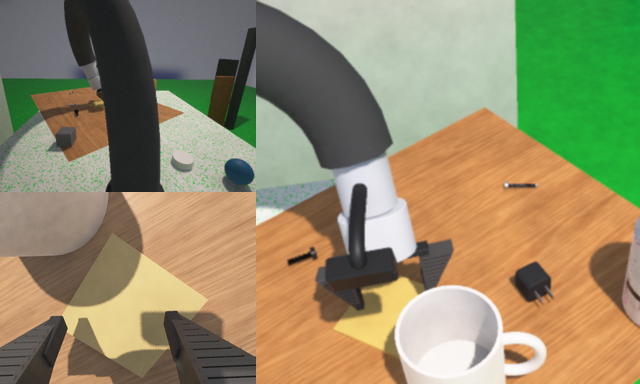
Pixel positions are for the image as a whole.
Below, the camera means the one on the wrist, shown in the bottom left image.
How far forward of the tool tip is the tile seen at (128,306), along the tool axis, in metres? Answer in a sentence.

Ignoring sideways offset, the tile seen at (128,306) is ahead of the fingertips along the gripper's axis by 0.021 metres.

